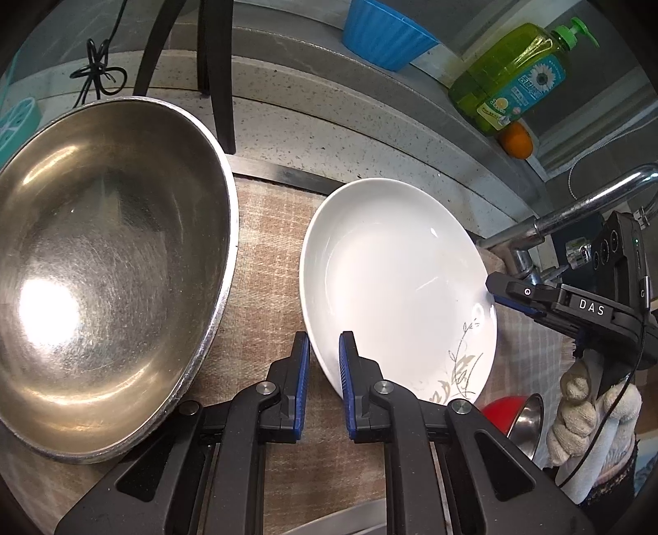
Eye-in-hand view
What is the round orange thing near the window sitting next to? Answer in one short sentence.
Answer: It is next to the pump bottle with a flower on its label.
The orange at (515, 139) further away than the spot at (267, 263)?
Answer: yep
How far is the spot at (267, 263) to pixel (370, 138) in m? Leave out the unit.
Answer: 0.232
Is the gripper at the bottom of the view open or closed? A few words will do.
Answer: It is open.
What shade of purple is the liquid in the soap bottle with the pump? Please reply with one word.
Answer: Green
